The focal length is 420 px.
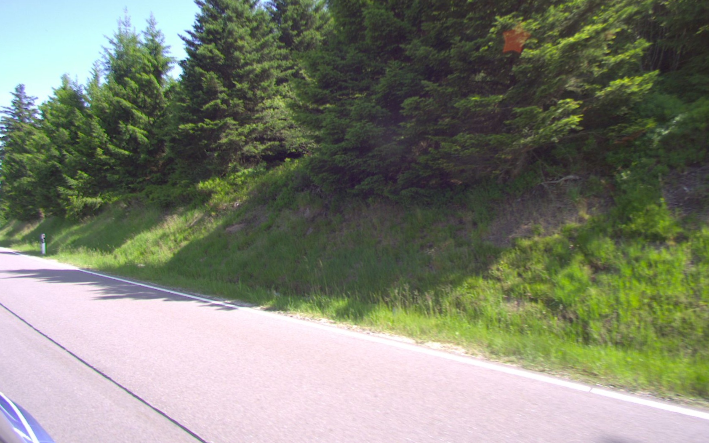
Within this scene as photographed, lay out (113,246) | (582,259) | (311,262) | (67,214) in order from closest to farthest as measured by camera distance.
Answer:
1. (582,259)
2. (311,262)
3. (113,246)
4. (67,214)

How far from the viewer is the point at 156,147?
96.2 ft

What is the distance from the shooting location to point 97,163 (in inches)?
1146

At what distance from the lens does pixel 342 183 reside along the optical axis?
36.9ft

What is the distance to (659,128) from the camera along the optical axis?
7.73 m

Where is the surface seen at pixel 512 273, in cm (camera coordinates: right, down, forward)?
(275, 88, 729)

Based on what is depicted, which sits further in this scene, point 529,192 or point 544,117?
point 529,192

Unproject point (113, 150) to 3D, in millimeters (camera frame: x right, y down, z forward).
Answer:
(-15895, -4530, 27751)

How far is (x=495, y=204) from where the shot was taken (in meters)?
8.97

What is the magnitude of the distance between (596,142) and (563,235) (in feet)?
8.63

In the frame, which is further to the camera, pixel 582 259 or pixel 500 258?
pixel 500 258

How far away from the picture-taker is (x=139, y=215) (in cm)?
2297

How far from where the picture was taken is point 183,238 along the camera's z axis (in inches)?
673

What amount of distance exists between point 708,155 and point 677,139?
0.53 m

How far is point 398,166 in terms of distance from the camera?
1035cm

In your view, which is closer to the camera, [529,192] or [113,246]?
[529,192]

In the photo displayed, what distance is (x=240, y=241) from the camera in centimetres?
1367

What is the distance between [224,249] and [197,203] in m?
6.12

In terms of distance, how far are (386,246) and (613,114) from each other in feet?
17.9

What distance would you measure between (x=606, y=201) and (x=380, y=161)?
15.6 ft

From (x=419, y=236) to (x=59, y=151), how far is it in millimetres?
31631

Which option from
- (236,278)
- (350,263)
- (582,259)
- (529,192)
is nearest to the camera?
(582,259)

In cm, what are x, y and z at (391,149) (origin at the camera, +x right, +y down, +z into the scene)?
(87, -165, 987)
